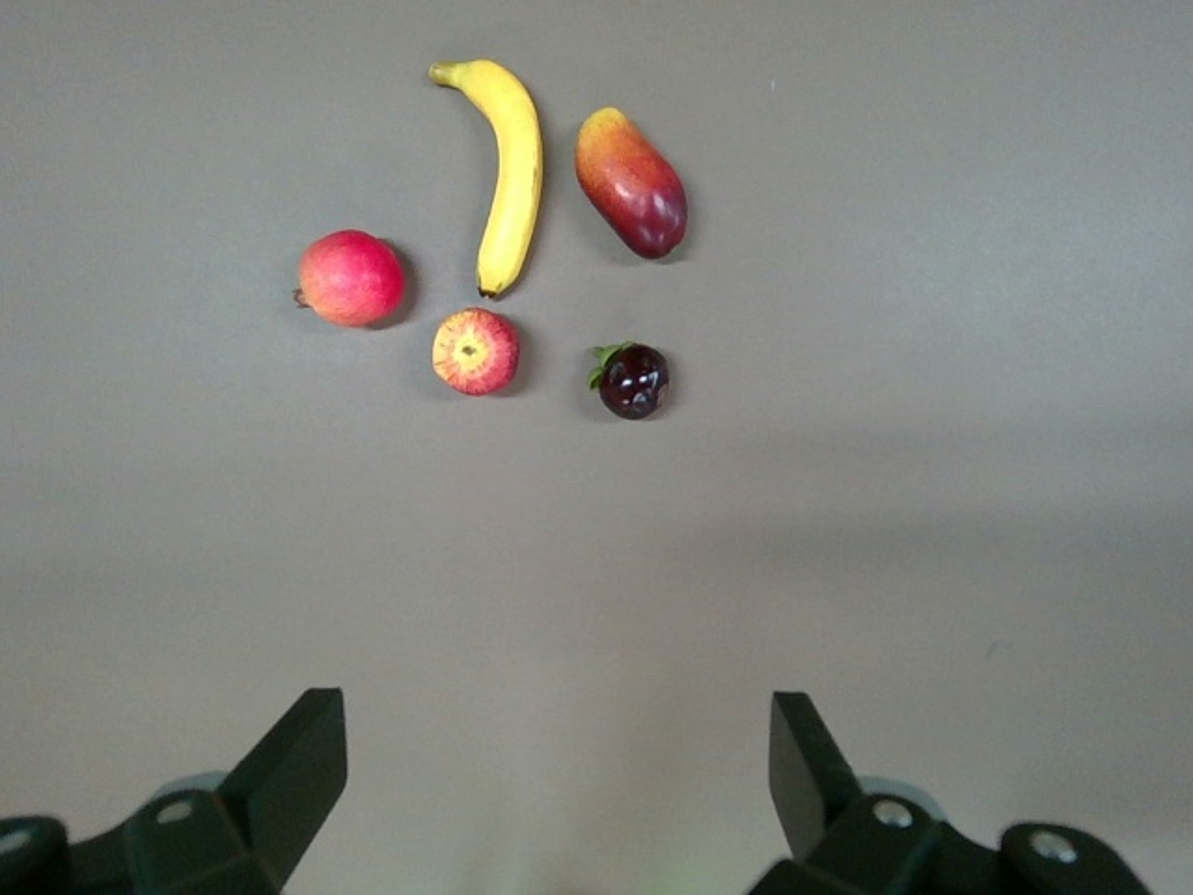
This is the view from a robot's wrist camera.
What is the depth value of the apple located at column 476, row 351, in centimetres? Roughly 56.5 centimetres.
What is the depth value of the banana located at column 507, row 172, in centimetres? Roughly 56.9 centimetres.
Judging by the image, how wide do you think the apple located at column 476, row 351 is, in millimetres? Roughly 66 millimetres.
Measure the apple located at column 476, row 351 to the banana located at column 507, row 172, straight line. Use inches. Roughly 5.7 inches.
